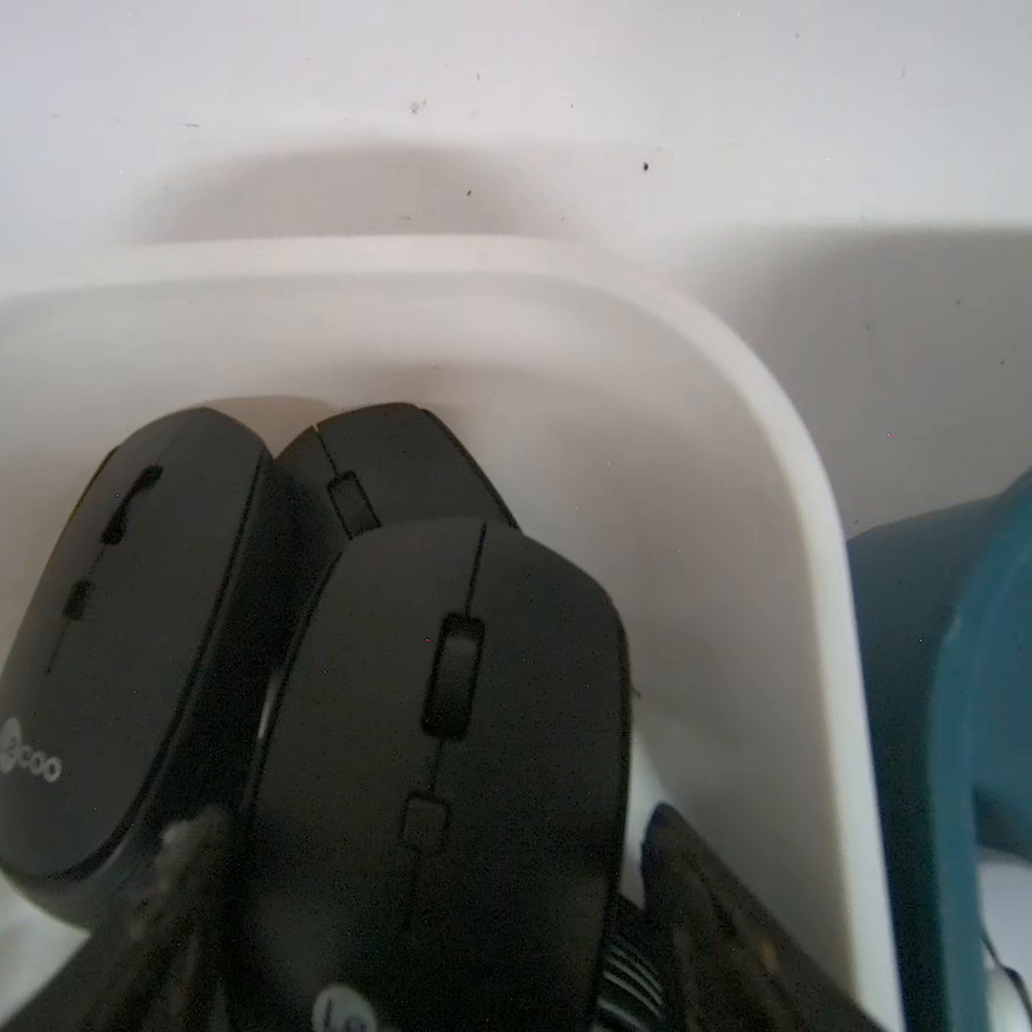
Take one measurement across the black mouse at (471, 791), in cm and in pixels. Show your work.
True size ≈ 5.4 cm
Opposite edges: (263, 760), (623, 815)
Size in the image = √((623 - 263)² + (815 - 760)²) = 364 px
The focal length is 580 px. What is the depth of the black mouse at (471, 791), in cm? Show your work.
Depth = focal length · true size / size in the image = 580 · 5.4 / 364 = 8.6 cm
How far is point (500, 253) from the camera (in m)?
0.090
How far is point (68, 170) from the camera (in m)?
0.164
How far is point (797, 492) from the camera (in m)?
0.082
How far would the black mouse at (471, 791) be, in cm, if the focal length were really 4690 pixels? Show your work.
Depth = focal length · true size / size in the image = 4690 · 5.4 / 364 = 69.6 cm
